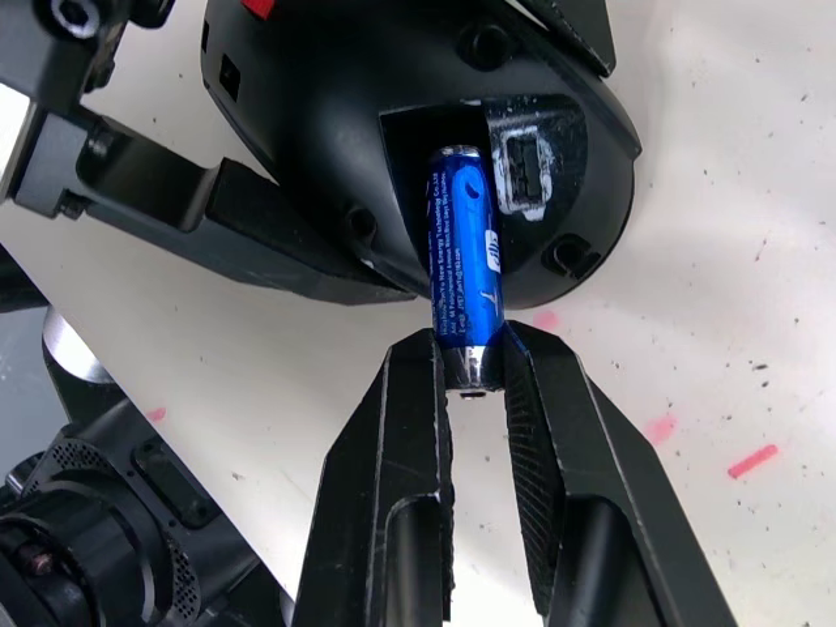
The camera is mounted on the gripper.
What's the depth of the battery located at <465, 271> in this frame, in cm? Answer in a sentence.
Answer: The depth of the battery located at <465, 271> is 9.6 cm.
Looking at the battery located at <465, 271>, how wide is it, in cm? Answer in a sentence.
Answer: The real width of the battery located at <465, 271> is roughly 1.3 cm.
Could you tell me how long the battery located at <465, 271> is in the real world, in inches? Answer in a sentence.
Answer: The estimated length of the battery located at <465, 271> is 1.8 in.
